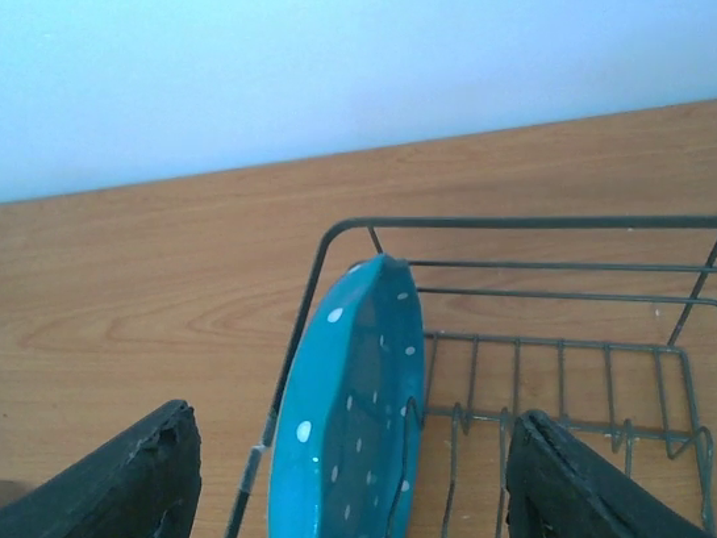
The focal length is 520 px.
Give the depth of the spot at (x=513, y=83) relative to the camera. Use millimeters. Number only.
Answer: 470
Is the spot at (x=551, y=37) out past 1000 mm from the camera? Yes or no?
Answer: no
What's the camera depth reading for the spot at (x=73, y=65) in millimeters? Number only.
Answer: 492
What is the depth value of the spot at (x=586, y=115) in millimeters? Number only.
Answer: 492
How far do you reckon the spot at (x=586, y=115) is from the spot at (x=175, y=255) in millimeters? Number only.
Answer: 433
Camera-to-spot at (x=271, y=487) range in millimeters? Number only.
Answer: 192
